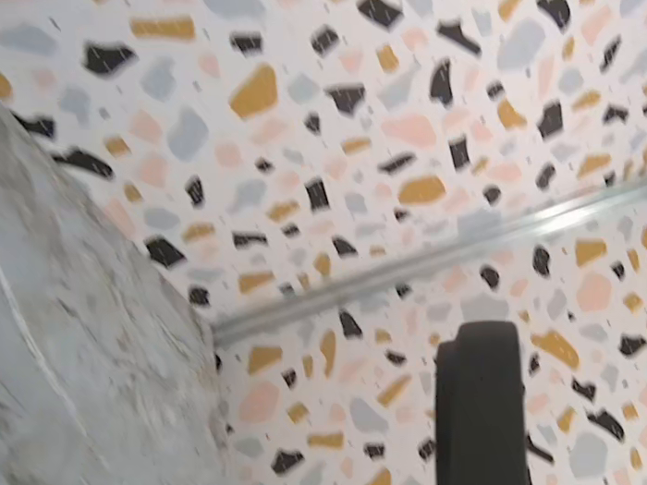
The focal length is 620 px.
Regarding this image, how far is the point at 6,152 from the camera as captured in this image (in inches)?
22.72

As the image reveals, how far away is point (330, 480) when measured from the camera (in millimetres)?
808

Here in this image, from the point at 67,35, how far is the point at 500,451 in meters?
0.602

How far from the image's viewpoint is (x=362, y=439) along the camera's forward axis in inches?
32.57

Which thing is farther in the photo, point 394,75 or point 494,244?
point 494,244

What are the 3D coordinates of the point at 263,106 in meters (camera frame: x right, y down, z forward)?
(-0.050, -0.124, 0.691)

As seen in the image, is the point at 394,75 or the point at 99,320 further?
the point at 394,75

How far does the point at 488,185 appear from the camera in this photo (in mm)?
841

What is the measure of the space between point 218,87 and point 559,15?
0.358 metres

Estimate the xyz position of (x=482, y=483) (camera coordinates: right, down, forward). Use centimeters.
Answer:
(2.0, 2.8, 7.4)

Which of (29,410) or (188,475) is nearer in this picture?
(29,410)

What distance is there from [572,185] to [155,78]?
22.02 inches

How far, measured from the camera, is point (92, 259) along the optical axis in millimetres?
643

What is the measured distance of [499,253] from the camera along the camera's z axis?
35.91 inches

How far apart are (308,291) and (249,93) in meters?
0.333

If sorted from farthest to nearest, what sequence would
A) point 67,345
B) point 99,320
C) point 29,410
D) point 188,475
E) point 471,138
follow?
point 471,138 → point 188,475 → point 99,320 → point 67,345 → point 29,410

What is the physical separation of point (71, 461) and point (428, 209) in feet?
1.708

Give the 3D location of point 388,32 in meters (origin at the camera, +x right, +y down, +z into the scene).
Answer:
(0.072, -0.190, 0.649)

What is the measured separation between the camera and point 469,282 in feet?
2.966

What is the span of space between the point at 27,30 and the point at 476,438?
1.971ft

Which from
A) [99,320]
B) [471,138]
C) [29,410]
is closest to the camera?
[29,410]

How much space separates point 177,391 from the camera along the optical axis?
2.343 ft

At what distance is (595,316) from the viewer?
32.66 inches
